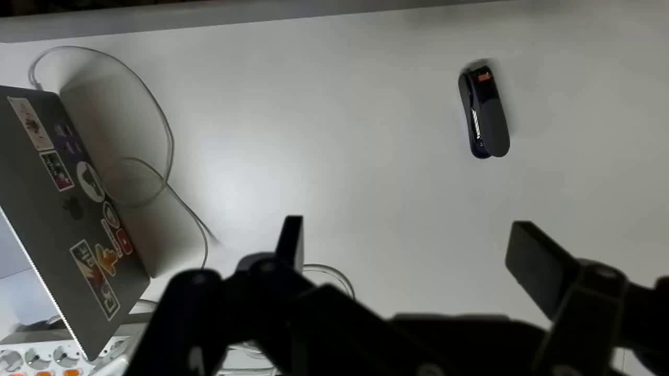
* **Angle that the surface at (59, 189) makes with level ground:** 82°
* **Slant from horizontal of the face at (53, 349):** 1°
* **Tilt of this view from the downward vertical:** 14°
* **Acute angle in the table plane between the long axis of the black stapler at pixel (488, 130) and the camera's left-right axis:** 73°
